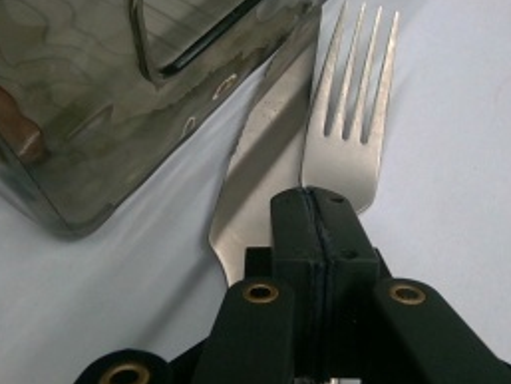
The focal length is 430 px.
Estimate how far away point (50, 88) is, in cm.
7.5
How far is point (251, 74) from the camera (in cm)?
14.5
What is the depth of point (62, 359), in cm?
10.0
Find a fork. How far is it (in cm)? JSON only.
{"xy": [342, 150], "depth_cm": 13.5}
